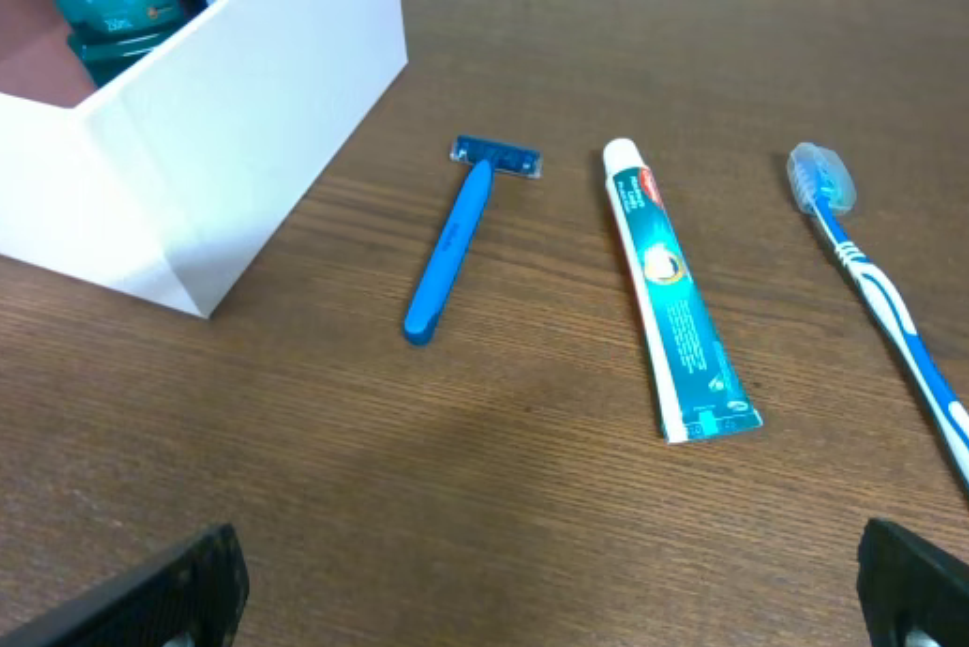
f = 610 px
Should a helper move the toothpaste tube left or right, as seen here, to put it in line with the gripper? left
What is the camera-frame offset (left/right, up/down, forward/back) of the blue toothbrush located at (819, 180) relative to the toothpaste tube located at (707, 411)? right by 7.2 cm, then up by 10.0 cm, then forward by 6.9 cm
